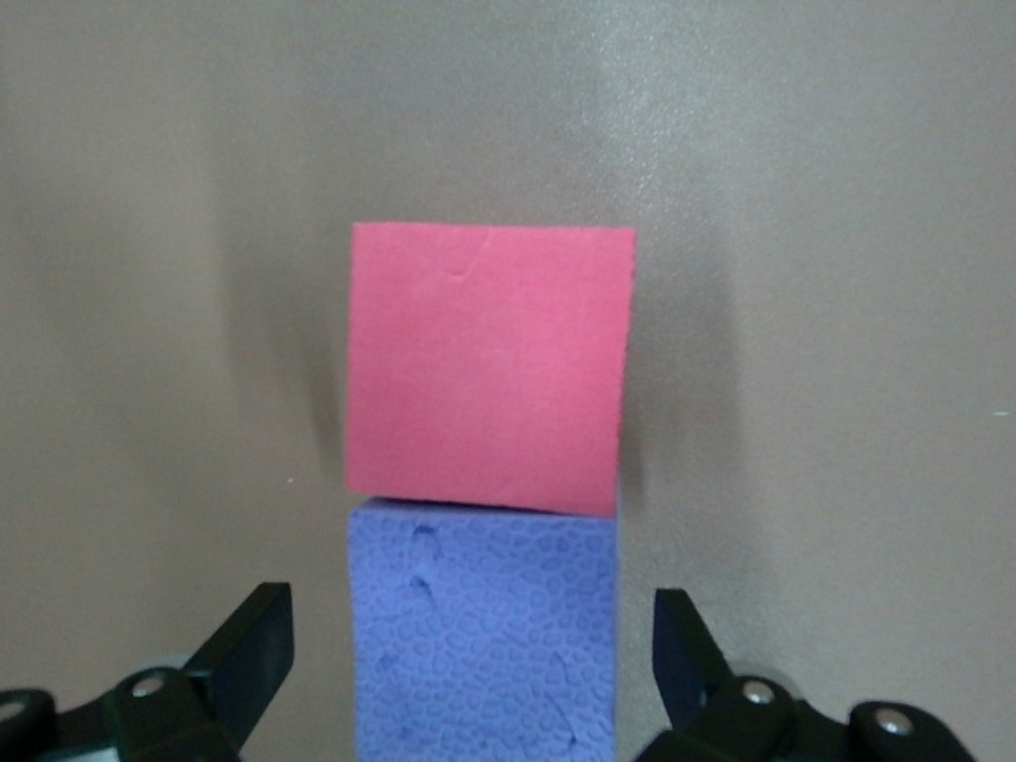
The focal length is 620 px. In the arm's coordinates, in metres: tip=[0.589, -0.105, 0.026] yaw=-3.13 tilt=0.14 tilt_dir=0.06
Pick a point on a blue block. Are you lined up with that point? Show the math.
Blue block: at (484, 607)
Spot straight below the gripper: (474, 620)
Offset right in the image ≈ 0.008 m
Offset up in the image ≈ 0.018 m
Image right, in the arm's axes = (cos(yaw), sin(yaw)) = (cos(-3.13), sin(-3.13)) = (-1.000, -0.012)
Image up, in the arm's axes = (-sin(yaw), cos(yaw)) = (0.012, -1.000)
Move = offset right × image right + offset up × image up = 0.008 × (-1.000, -0.012) + 0.018 × (0.012, -1.000) = (-0.008, -0.018) m
Goal = tip + move = (0.589, -0.105) + (-0.008, -0.018) = (0.581, -0.123) m
Distance to move = √((-0.008)² + (-0.018)²) = 0.01970 m
Lined up (within 0.02 m)? 0.01970 < 0.02, so yes
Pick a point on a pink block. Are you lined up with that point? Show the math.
Pink block: at (488, 332)
Spot straight below the gripper: (474, 620)
Offset right in the image ≈ 0.010 m
Offset up in the image ≈ 0.077 m
Image right, in the arm's axes = (cos(yaw), sin(yaw)) = (cos(-3.13), sin(-3.13)) = (-1.000, -0.012)
Image up, in the arm's axes = (-sin(yaw), cos(yaw)) = (0.012, -1.000)
Move = offset right × image right + offset up × image up = 0.010 × (-1.000, -0.012) + 0.077 × (0.012, -1.000) = (-0.009, -0.077) m
Goal = tip + move = (0.589, -0.105) + (-0.009, -0.077) = (0.580, -0.182) m
Distance to move = √((-0.009)² + (-0.077)²) = 0.078 m
Lined up (within 0.02 m)? 0.078 ≥ 0.02, so no
